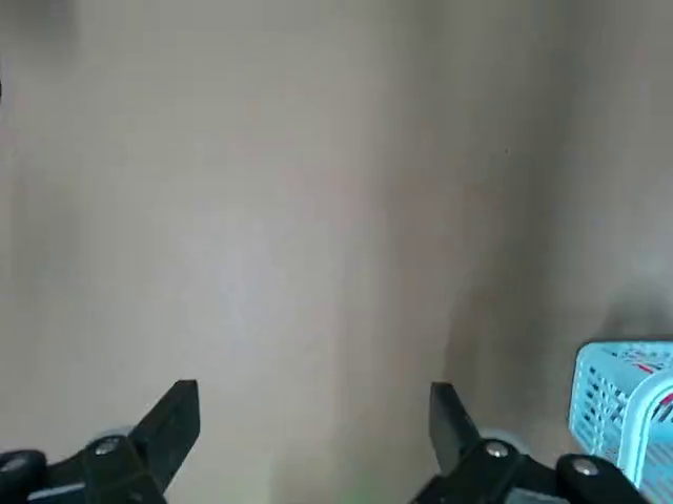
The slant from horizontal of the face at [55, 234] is 0 deg.
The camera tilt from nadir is 10 deg.
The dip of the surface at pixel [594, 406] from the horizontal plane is 81 deg.
